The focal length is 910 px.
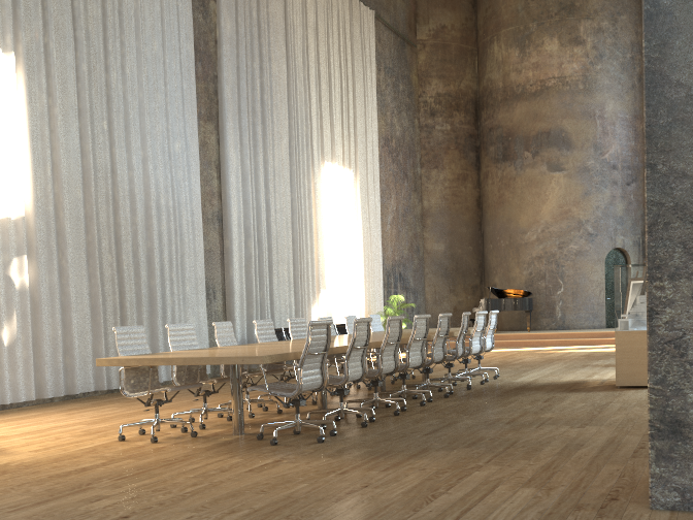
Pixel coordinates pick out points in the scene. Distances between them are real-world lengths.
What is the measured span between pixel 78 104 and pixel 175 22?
120 inches

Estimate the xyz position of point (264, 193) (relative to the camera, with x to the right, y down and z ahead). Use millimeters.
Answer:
(-1580, -1262, 18028)

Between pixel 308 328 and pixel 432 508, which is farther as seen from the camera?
pixel 308 328

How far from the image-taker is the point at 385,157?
24.8 metres

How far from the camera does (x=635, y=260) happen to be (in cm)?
2596

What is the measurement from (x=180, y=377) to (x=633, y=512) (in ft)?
17.9

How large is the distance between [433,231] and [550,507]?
23016mm

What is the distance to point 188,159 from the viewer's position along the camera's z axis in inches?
612

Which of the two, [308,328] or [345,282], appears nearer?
[308,328]

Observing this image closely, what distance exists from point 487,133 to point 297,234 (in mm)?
10566

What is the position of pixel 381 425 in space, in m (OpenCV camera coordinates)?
(0.32, 1.56, 8.44)

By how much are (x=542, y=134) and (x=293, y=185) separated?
32.1 feet

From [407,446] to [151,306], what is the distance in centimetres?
803

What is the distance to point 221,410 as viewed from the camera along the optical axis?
900 centimetres

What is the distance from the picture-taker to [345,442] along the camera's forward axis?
24.4 feet

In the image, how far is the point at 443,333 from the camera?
11125 mm

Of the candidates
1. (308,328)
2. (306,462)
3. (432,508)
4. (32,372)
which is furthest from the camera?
(32,372)

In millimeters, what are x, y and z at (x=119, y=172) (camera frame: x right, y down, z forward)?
(-3319, -1245, 13753)

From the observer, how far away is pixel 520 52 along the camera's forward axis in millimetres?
26490

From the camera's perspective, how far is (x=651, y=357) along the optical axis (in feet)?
15.0

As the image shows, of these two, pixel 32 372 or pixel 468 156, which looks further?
pixel 468 156

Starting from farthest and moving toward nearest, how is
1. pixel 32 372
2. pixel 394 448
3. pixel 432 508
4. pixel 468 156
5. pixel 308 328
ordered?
pixel 468 156 > pixel 32 372 > pixel 308 328 > pixel 394 448 > pixel 432 508

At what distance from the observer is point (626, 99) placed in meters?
26.1
